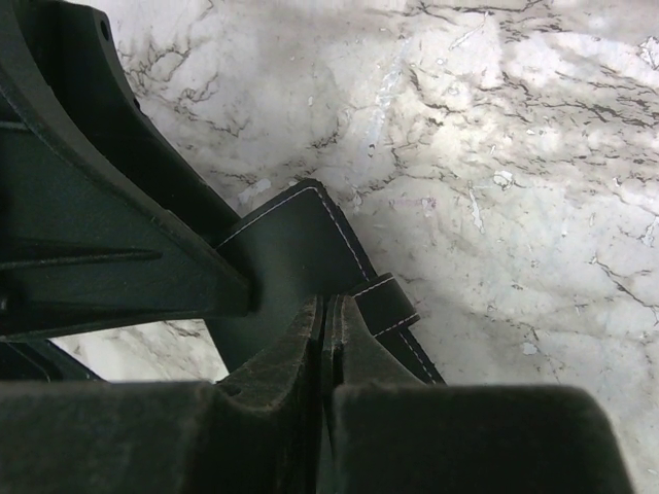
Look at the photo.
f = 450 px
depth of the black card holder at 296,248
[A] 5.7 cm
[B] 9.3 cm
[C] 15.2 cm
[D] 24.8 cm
C
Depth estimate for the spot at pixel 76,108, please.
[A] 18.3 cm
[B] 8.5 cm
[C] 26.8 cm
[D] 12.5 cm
A
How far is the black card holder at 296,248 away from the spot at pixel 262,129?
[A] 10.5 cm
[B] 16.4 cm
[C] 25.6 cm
A
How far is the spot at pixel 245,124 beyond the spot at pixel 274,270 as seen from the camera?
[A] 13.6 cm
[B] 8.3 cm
B
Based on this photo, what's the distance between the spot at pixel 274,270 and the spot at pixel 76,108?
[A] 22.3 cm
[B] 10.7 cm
B
